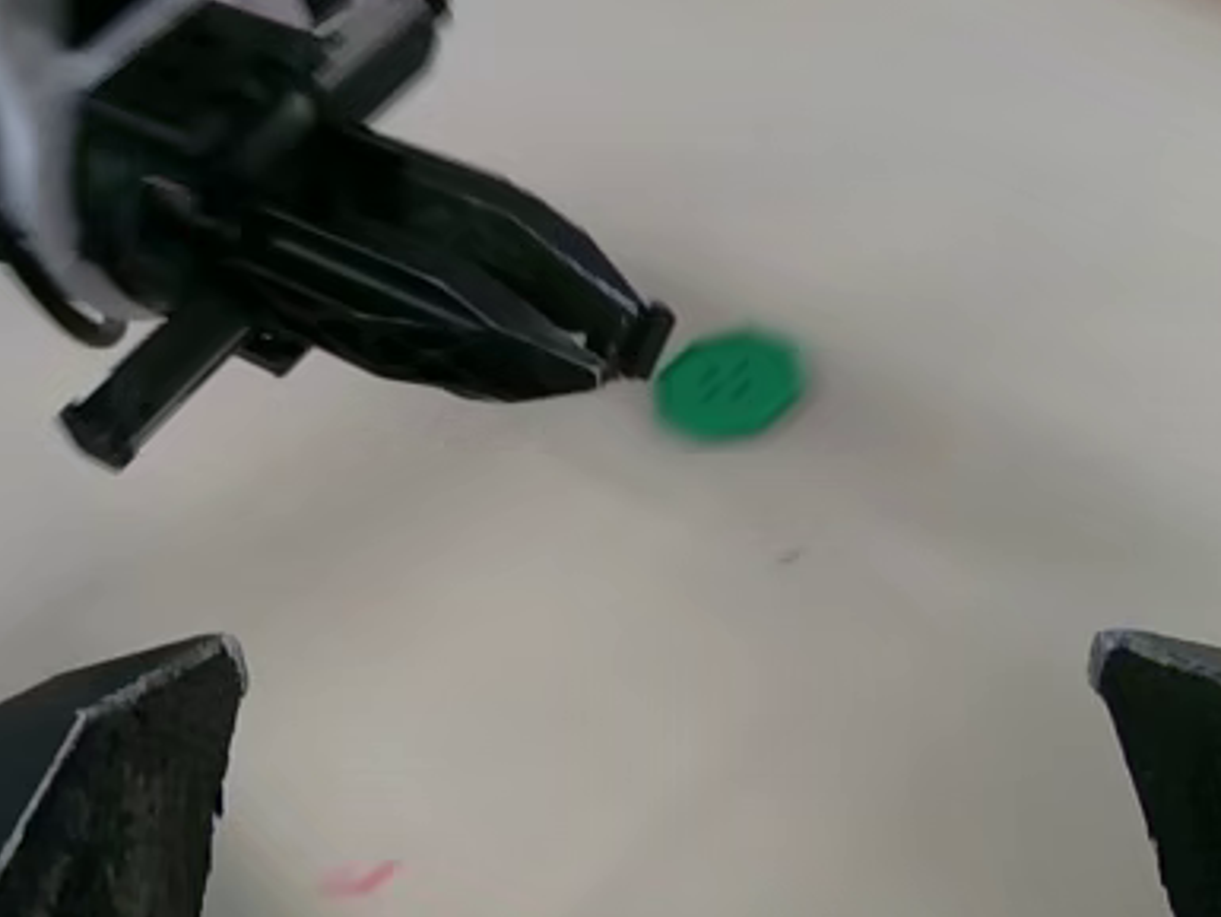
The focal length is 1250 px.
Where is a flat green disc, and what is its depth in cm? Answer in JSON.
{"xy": [731, 385], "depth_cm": 38.2}
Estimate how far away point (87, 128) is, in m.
0.220
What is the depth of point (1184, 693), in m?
0.089
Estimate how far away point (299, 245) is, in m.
0.221
